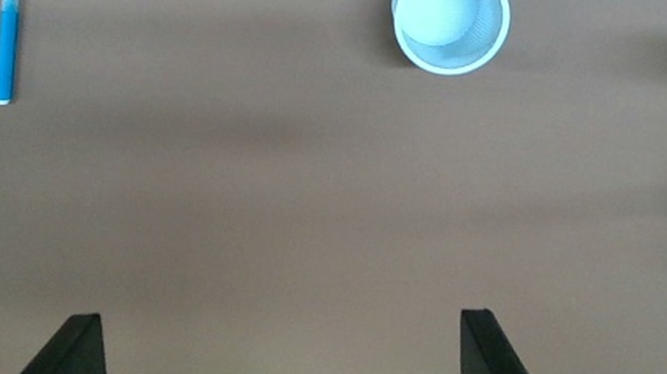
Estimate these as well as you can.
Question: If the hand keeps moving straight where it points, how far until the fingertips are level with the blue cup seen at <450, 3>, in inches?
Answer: 16.1 inches more.

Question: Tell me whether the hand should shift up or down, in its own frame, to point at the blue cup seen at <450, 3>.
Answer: It's up.

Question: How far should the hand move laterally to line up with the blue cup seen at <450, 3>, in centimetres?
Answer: About 13.2 centimetres to the right.

